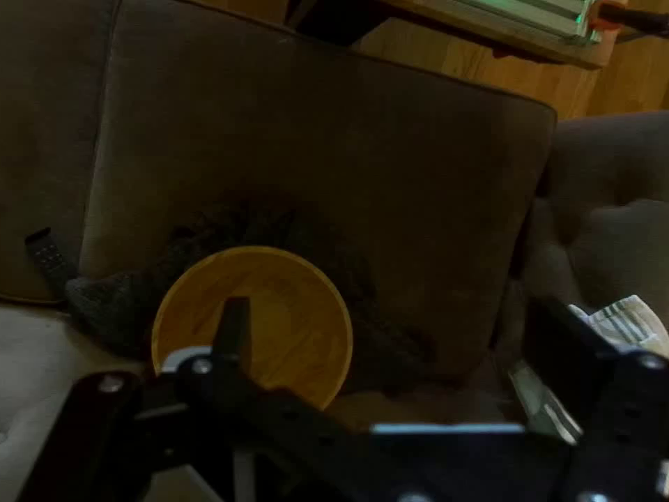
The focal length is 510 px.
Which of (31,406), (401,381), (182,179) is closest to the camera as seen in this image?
(31,406)

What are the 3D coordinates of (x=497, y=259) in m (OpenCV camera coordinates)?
(0.311, 0.016, 1.013)

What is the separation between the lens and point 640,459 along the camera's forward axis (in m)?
0.084

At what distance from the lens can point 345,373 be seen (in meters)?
0.753

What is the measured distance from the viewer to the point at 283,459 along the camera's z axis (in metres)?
0.083

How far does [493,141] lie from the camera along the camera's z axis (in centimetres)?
93.9

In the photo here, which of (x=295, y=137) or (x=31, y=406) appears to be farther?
(x=295, y=137)

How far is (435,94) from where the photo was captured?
0.885 m

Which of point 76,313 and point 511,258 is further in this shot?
point 511,258

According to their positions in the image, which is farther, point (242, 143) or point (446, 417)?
point (446, 417)

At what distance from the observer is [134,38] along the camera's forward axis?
2.473ft

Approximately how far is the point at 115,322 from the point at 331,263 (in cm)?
36.0

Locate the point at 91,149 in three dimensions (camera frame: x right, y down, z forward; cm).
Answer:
(-39.2, -16.4, 79.8)

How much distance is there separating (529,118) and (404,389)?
554 millimetres

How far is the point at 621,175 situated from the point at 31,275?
0.981 m

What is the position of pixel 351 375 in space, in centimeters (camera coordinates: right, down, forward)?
(2.9, 22.1, 91.3)

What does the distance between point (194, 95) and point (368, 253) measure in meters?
0.401

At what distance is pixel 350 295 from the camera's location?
0.859 metres

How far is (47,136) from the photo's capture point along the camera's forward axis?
772 mm

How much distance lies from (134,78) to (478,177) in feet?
2.005

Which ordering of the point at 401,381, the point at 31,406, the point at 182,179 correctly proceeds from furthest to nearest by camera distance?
the point at 401,381 > the point at 182,179 > the point at 31,406

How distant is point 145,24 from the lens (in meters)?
0.751

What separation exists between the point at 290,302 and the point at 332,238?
13.0 centimetres
